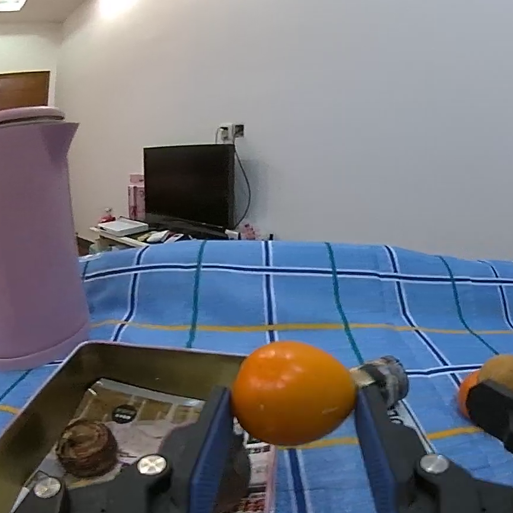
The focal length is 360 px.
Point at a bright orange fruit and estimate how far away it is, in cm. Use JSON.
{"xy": [292, 392], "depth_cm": 10.6}
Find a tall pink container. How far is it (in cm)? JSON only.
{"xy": [2, 218], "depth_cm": 22.1}
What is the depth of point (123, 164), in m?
2.416
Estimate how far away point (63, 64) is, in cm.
273.2
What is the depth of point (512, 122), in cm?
104.9
